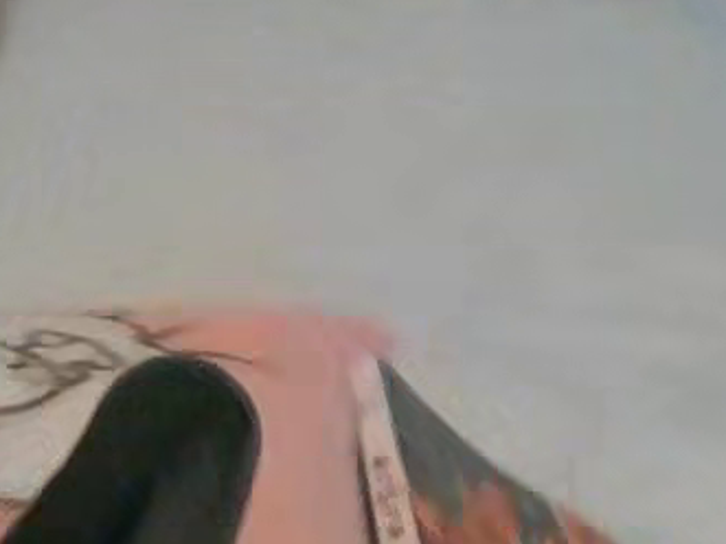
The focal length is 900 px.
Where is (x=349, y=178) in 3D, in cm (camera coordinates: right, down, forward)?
(-0.7, -5.6, 56.2)

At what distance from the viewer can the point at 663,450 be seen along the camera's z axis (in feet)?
1.208

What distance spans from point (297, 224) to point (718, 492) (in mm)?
270

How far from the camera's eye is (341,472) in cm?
19.5

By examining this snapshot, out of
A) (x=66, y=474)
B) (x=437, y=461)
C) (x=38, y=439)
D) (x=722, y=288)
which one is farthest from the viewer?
(x=722, y=288)

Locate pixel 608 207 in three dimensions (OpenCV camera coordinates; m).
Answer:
(0.154, -0.040, 0.549)

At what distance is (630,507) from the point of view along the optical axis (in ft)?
1.109

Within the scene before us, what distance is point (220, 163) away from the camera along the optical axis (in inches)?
22.35

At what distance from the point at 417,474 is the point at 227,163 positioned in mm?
376

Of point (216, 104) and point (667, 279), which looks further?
point (216, 104)

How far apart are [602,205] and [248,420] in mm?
483

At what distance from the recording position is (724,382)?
0.410 meters

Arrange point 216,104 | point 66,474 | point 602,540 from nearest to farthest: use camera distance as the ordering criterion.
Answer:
point 66,474, point 602,540, point 216,104

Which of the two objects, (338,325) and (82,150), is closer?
(338,325)

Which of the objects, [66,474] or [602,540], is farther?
[602,540]

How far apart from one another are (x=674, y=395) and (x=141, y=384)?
0.350 meters

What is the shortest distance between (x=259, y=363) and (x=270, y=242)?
0.285 m

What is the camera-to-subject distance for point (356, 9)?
831 millimetres

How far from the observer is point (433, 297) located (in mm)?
459

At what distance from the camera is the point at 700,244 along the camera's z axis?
1.705 feet

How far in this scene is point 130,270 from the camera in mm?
463

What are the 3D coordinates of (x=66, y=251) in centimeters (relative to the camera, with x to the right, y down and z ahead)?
(-14.8, -0.9, 47.6)

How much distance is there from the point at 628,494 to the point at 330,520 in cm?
20.5
